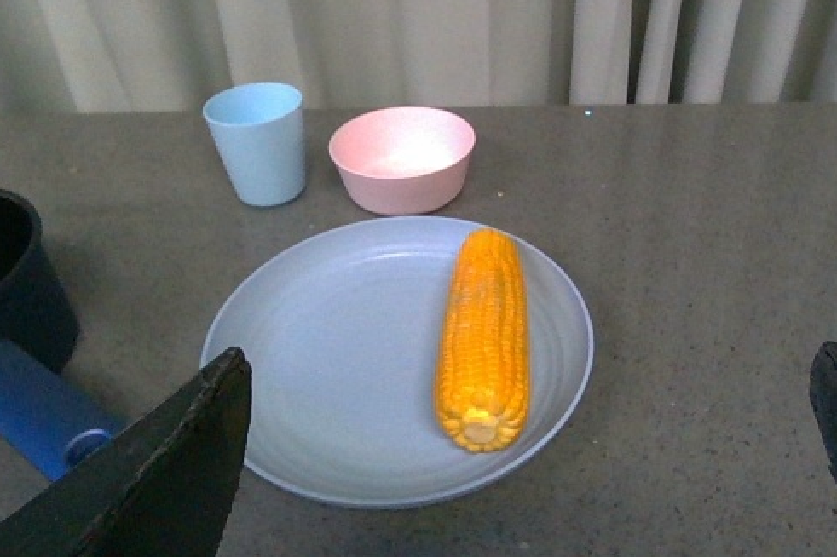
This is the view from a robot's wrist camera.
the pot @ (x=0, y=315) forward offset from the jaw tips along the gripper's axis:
206 mm
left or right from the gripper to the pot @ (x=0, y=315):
left
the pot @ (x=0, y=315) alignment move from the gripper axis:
left 261 mm; down 158 mm
